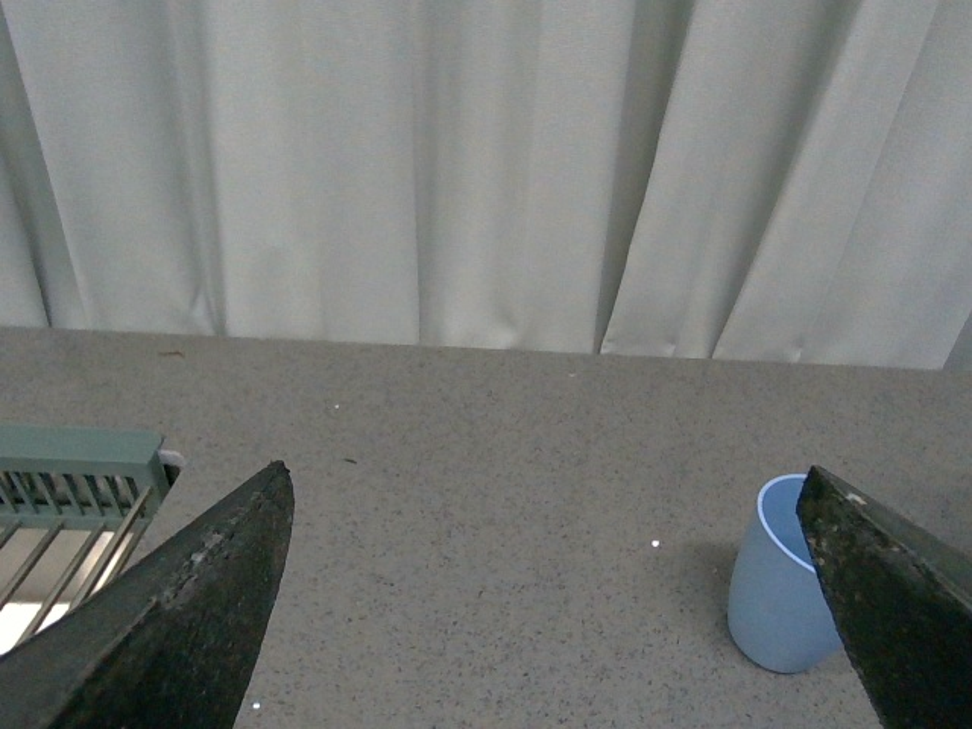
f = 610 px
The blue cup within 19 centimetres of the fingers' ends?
No.

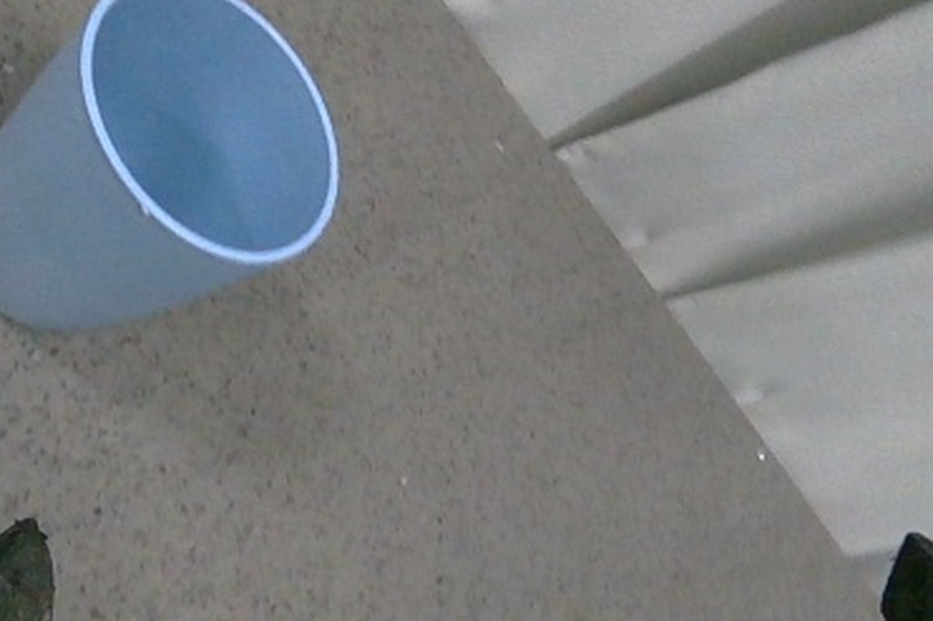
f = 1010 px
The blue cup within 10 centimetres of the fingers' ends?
No.

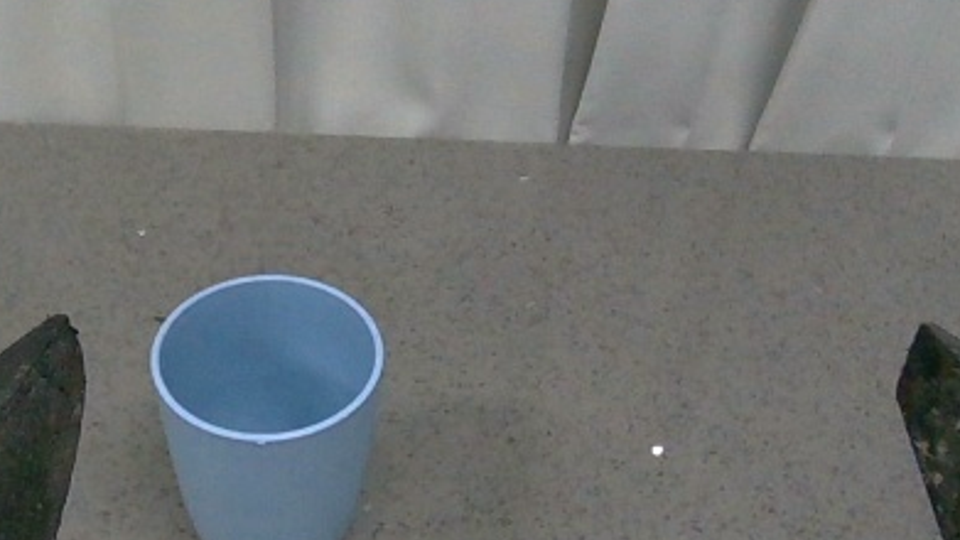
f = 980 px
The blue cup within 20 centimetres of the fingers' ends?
No.

